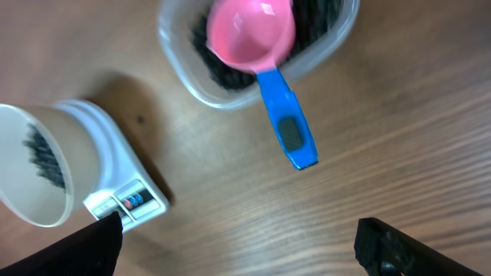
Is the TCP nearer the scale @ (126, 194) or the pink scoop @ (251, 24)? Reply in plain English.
Closer one's the pink scoop.

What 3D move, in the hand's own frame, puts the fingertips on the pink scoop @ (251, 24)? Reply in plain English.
Go 0.006 m right, 0.071 m up and 0.177 m forward.

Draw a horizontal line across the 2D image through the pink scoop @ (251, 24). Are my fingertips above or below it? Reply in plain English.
The fingertips appear below the pink scoop @ (251, 24) in the 2D image.

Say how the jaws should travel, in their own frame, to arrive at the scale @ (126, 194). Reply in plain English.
The fingertips will meet the scale @ (126, 194) after a gripper-frame move of 0.180 m left, 0.166 m down and 0.237 m forward.

